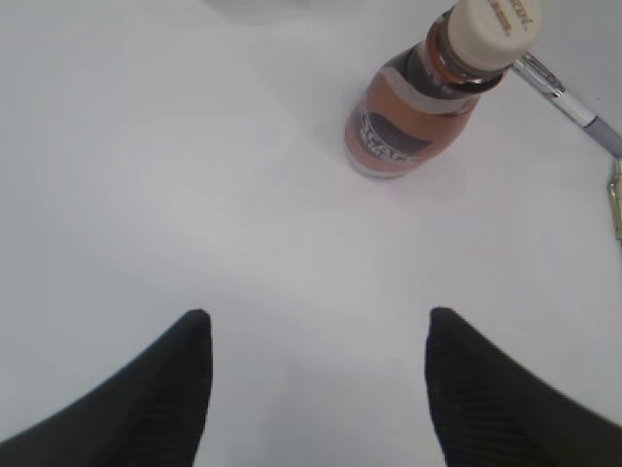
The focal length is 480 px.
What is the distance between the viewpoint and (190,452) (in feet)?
0.338

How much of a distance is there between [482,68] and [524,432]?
152mm

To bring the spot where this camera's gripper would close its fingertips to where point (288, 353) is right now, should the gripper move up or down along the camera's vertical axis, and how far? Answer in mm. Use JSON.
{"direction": "down", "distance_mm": 53}

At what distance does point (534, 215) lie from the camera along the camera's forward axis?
1.109ft

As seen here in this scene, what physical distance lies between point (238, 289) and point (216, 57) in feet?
0.505

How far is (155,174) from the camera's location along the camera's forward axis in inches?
11.95

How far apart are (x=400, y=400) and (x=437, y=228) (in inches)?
4.52

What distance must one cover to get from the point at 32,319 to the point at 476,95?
0.889 ft

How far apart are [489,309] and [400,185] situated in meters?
0.103

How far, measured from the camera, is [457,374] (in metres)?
0.099

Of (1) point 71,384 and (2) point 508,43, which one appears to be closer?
(2) point 508,43

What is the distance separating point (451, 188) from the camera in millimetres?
332

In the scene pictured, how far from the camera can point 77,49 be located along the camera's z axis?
1.011 feet

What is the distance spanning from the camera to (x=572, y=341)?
12.97 inches

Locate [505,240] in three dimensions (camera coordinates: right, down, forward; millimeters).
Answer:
(134, 16, 332)

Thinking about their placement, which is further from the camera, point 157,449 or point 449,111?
point 449,111

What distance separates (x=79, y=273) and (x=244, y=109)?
0.145 meters

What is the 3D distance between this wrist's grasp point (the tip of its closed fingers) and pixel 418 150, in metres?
0.158

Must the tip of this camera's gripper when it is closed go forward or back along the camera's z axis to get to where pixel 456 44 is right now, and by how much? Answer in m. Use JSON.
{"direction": "forward", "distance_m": 0.063}

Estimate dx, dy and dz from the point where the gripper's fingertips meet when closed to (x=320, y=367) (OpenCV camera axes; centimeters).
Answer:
(0.3, 6.2, 18.1)

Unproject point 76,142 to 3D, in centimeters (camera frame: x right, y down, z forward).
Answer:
(-14.6, -4.7, 30.0)

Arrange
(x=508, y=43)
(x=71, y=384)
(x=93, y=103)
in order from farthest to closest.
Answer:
1. (x=93, y=103)
2. (x=71, y=384)
3. (x=508, y=43)

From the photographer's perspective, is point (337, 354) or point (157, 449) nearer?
point (157, 449)

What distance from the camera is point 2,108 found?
11.68 inches

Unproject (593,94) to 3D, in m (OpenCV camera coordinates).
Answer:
(0.209, -0.091, 0.358)

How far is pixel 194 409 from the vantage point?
104 millimetres

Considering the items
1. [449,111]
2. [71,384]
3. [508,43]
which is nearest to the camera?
[508,43]
